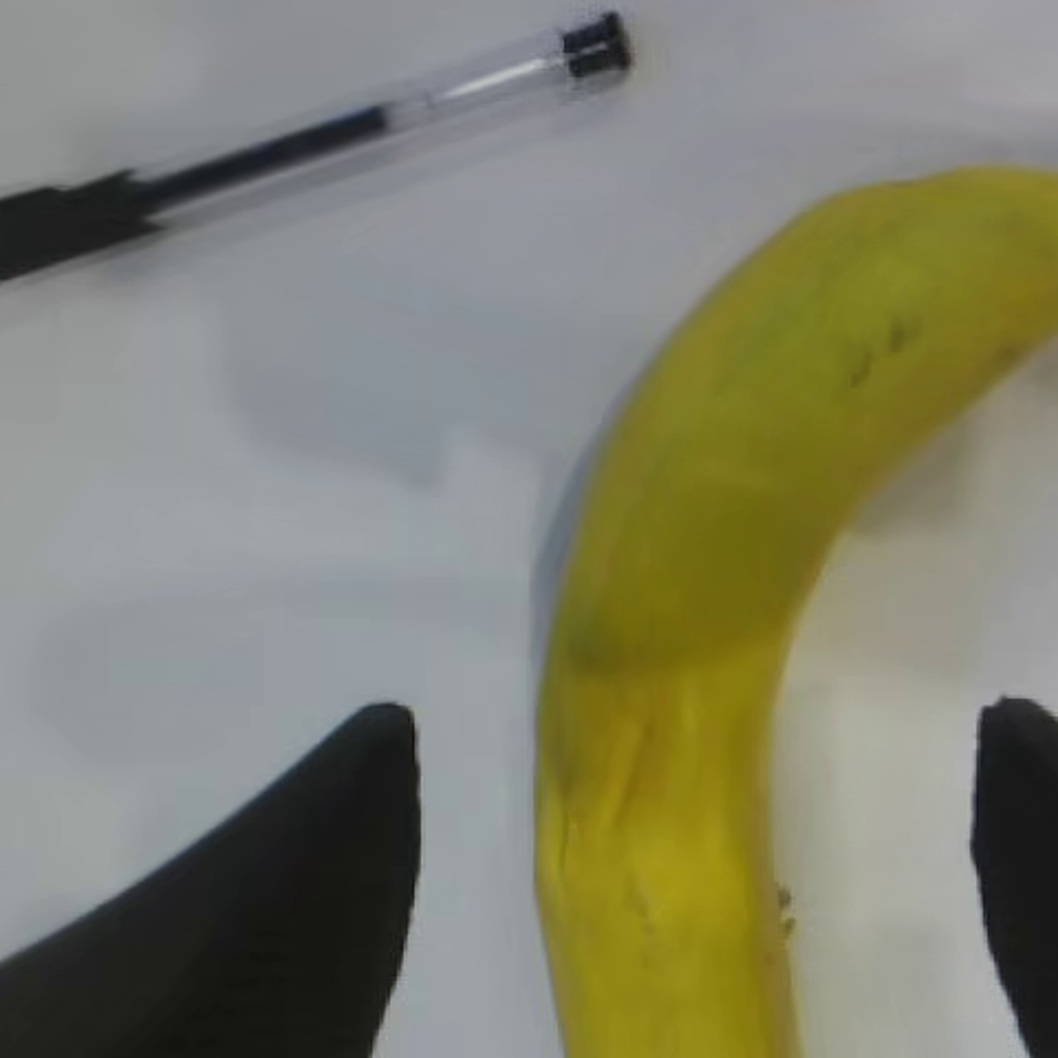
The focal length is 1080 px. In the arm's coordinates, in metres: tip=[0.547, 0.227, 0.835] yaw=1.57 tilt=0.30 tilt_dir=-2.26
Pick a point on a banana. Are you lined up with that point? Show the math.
Banana: at (737, 532)
Where the gripper would land: (728, 708)
Offset right in the image ≈ 0.001 m
Offset up in the image ≈ 0.024 m
Image right, in the arm's axes = (cos(yaw), sin(yaw)) = (cos(1.57), sin(1.57)) = (0.001, 1.000)
Image up, in the arm's axes = (-sin(yaw), cos(yaw)) = (-1.000, 0.001)
Move = offset right × image right + offset up × image up = 0.001 × (0.001, 1.000) + 0.024 × (-1.000, 0.001) = (-0.024, 0.001) m
Goal = tip + move = (0.547, 0.227) + (-0.024, 0.001) = (0.523, 0.228) m
Length of the move = √((-0.024)² + 0.001²) = 0.024 m
Lined up (within 0.02 m)? 0.024 ≥ 0.02, so no
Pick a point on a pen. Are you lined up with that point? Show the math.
Pen: at (296, 142)
Where the gripper would land: (728, 708)
Offset right in the image ≈ -0.077 m
Offset up in the image ≈ 0.076 m
Image right, in the arm's axes = (cos(yaw), sin(yaw)) = (cos(1.57), sin(1.57)) = (0.001, 1.000)
Image up, in the arm's axes = (-sin(yaw), cos(yaw)) = (-1.000, 0.001)
Move = offset right × image right + offset up × image up = -0.077 × (0.001, 1.000) + 0.076 × (-1.000, 0.001) = (-0.076, -0.077) m
Goal = tip + move = (0.547, 0.227) + (-0.076, -0.077) = (0.471, 0.150) m
Length of the move = √((-0.076)² + (-0.077)²) = 0.108 m
Lined up (within 0.02 m)? 0.108 ≥ 0.02, so no
